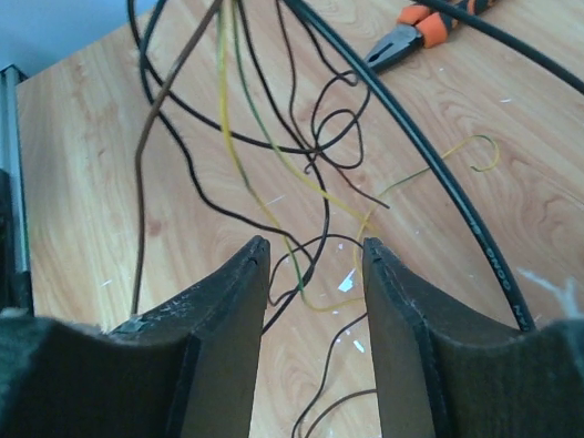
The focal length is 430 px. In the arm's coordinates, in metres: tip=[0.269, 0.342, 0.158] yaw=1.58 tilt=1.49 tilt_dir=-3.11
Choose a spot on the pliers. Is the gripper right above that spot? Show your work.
Pliers: pixel (423, 27)
Spot straight below the gripper: (366, 354)
Gap right in the picture ≈ 0.073 m
Gap up in the picture ≈ 0.269 m
Picture right, in the arm's axes = (cos(yaw), sin(yaw)) = (cos(1.58), sin(1.58)) = (-0.009, 1.000)
Picture up, in the arm's axes = (-sin(yaw), cos(yaw)) = (-1.000, -0.009)
Move = gap right · picture right + gap up · picture up = 0.073 · (-0.009, 1.000) + 0.269 · (-1.000, -0.009) = (-0.270, 0.071) m
New position = tip + move = (0.269, 0.342) + (-0.270, 0.071) = (-0.001, 0.413) m
Distance to move = √((-0.270)² + 0.071²) = 0.279 m
Lined up (within 0.02 m)? 0.279 ≥ 0.02, so no
